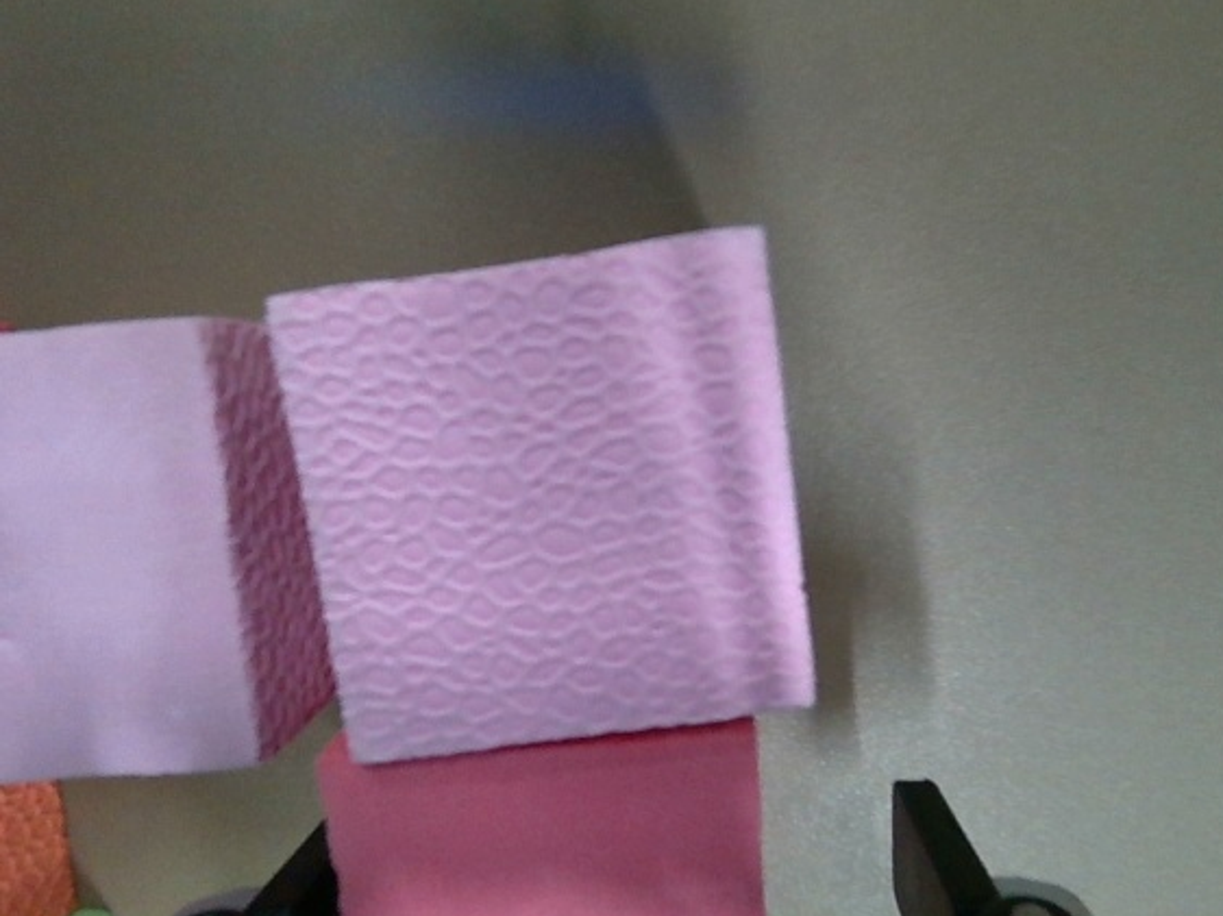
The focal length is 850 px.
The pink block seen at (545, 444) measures 59 mm across.
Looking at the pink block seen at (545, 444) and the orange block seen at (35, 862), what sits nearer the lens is the pink block.
